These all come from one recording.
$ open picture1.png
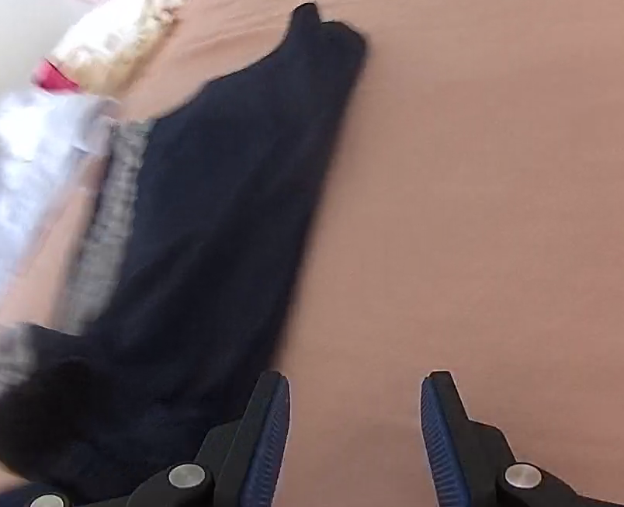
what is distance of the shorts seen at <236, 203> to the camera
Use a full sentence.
The estimated depth of the shorts seen at <236, 203> from the camera is 19.8 cm.
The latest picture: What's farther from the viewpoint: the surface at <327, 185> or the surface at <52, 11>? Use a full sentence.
Out of the surface at <327, 185> and the surface at <52, 11>, the one further from the camera is the surface at <52, 11>.
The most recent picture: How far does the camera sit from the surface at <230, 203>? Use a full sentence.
The camera sees the surface at <230, 203> at a depth of 19.8 cm.
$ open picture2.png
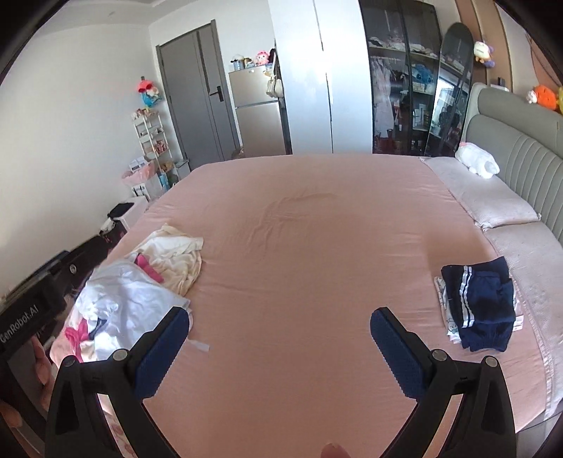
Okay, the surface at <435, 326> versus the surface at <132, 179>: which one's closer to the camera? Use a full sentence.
Looking at the surface at <435, 326> and the surface at <132, 179>, the camera sits closer to the surface at <435, 326>.
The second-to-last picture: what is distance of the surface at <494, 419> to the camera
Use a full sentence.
Seen from the camera, the surface at <494, 419> lies at a depth of 11.6 cm.
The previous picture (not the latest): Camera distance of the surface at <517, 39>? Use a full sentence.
In camera coordinates, the surface at <517, 39> has a depth of 18.2 cm.
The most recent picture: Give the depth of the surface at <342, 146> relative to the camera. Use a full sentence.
Looking through the camera, the surface at <342, 146> is about 184.2 cm away.
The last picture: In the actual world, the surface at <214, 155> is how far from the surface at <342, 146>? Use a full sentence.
Between the surface at <214, 155> and the surface at <342, 146>, the distance is 171.8 cm.
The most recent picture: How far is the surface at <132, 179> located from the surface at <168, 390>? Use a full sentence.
distance from the surface at <132, 179> to the surface at <168, 390> is roughly 220.7 cm
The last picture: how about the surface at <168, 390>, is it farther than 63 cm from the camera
no
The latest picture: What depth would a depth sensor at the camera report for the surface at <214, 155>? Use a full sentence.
The camera is separated from the surface at <214, 155> by 267.7 cm.
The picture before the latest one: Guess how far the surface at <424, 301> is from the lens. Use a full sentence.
Along the camera's viewing axis, the surface at <424, 301> is 14.5 cm out.
